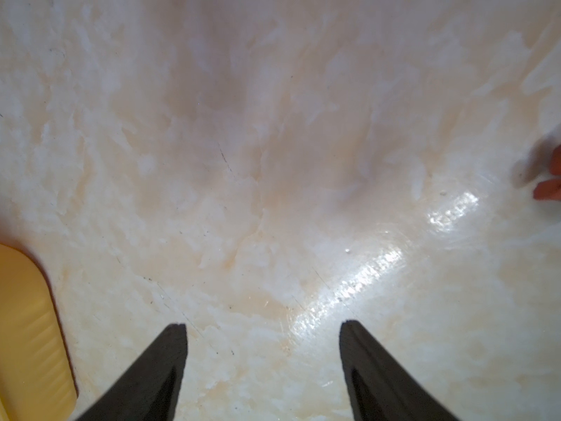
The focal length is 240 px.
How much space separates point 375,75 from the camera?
0.116m

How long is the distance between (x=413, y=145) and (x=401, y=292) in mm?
80

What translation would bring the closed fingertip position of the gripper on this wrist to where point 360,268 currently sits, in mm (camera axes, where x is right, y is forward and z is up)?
(56, 53, 17)

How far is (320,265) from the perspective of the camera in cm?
15.3

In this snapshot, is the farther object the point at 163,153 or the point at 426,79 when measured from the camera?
the point at 163,153

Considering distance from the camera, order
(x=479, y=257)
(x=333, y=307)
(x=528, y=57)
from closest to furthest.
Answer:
(x=528, y=57), (x=479, y=257), (x=333, y=307)

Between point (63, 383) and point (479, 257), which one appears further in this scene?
point (63, 383)

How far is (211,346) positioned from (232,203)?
0.408ft

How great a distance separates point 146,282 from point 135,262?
19 millimetres

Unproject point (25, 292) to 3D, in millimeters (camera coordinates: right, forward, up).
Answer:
(-240, 200, -72)

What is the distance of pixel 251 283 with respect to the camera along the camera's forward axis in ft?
0.553

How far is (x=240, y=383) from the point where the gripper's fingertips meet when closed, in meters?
0.144

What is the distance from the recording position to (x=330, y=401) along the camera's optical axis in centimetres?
18.6

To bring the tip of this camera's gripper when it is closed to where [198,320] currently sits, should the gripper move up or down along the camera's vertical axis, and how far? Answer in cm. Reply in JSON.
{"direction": "down", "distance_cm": 3.5}

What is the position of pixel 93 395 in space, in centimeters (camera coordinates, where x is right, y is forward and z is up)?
(-22.8, 26.9, -21.0)

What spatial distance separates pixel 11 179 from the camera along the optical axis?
19.1 centimetres

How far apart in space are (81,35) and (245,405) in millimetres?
292

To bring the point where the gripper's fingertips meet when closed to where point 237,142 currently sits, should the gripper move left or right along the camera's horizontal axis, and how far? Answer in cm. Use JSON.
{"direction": "left", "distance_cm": 1.8}

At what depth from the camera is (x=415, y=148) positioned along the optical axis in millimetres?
123

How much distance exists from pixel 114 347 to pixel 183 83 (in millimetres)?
252

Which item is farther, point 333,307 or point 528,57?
point 333,307

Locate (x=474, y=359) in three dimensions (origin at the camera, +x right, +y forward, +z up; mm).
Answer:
(113, 151, -81)

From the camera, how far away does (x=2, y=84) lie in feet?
0.531

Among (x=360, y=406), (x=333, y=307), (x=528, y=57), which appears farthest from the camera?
(x=333, y=307)

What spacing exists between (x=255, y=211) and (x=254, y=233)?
0.049ft

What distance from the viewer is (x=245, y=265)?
165 mm

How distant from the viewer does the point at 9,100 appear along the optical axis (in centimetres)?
16.5
